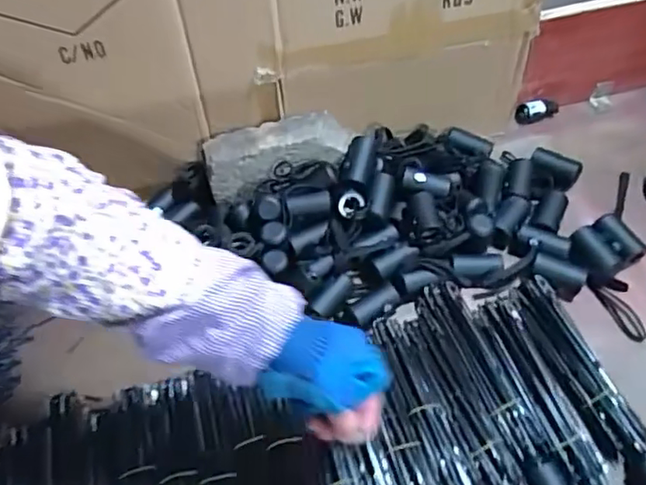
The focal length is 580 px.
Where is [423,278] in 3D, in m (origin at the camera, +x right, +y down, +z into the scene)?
(0.113, 0.043, 0.676)

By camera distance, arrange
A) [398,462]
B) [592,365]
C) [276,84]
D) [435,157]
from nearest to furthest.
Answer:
[398,462]
[592,365]
[276,84]
[435,157]

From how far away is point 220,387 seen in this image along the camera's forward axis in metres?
0.606

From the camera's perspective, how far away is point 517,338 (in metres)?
0.643

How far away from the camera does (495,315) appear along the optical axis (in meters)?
0.652

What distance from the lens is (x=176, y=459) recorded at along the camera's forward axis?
559 mm

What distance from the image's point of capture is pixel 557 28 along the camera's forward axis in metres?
0.772

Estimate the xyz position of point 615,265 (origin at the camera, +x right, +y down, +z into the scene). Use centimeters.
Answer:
(33.1, 2.8, 68.7)

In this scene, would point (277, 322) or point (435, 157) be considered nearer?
point (277, 322)

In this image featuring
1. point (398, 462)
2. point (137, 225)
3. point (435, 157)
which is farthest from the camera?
point (435, 157)

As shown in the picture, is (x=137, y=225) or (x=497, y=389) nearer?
(x=137, y=225)

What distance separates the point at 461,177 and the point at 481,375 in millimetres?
271

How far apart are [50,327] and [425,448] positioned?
45.3 cm

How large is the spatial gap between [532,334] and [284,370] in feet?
1.100

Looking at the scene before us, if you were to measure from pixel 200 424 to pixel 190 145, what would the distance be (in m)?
0.339

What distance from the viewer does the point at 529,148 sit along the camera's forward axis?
0.813m

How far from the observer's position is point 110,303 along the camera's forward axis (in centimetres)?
38.7

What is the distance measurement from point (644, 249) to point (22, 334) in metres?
0.745

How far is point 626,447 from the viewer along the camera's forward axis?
1.866 ft

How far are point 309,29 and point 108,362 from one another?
450 millimetres

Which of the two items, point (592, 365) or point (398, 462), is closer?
point (398, 462)

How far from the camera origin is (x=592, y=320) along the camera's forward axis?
67.5 centimetres

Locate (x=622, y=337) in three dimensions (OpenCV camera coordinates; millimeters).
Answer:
(326, 106, 658)
